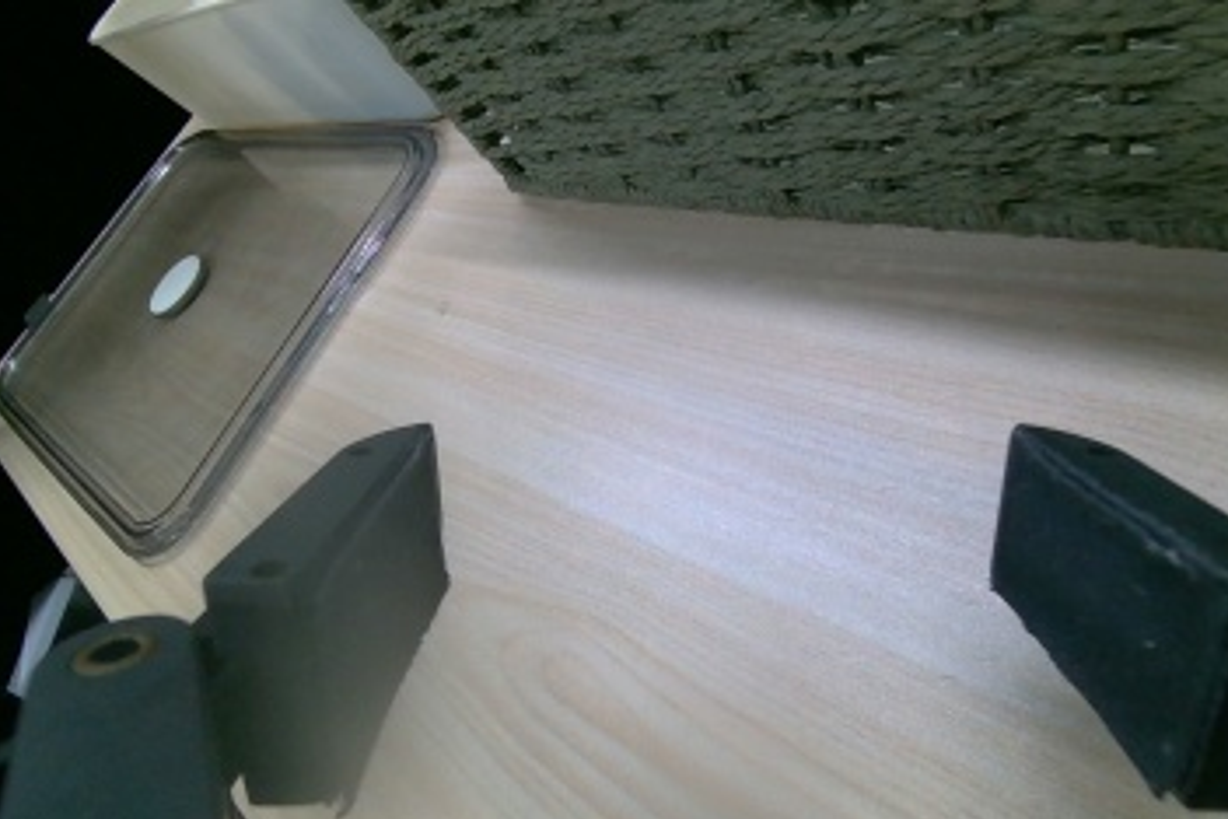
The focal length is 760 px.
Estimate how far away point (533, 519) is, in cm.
19.3
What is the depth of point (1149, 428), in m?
0.130
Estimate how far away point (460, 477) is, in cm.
21.5
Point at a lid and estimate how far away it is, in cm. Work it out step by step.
Pixel: (159, 355)
Edges: (66, 489), (314, 128)
Span in the image = sqrt((314 - 66)^2 + (489 - 128)^2) = 438 px
Physical span ≈ 20.7 cm
Distance = focal length * physical span / span in the image = 760 * 20.7 / 438 = 35.9 cm
